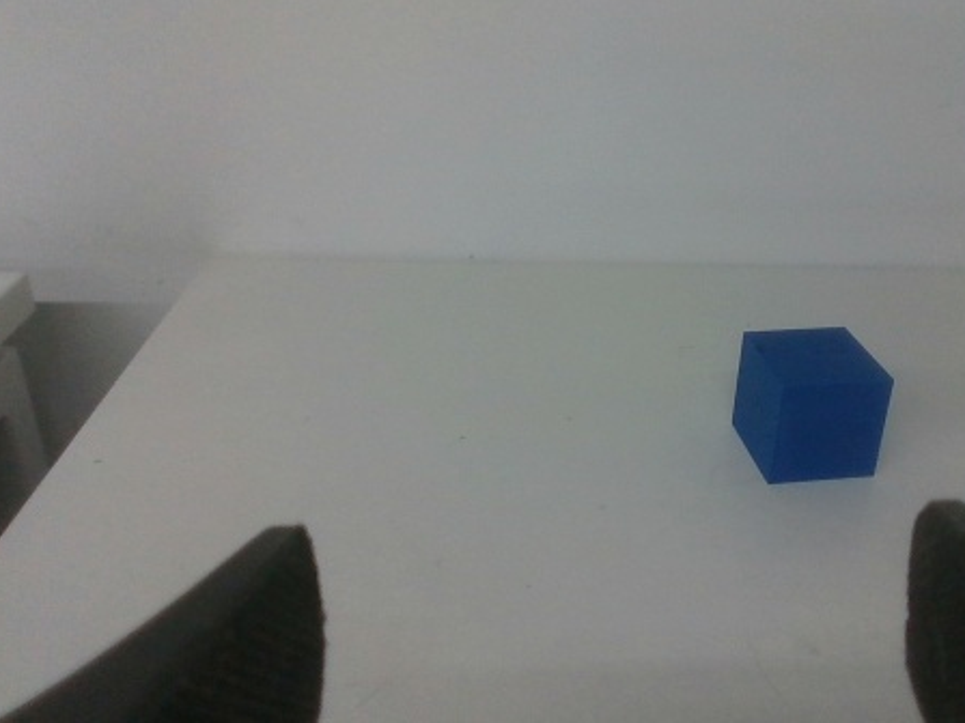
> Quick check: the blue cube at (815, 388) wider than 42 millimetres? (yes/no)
Yes.
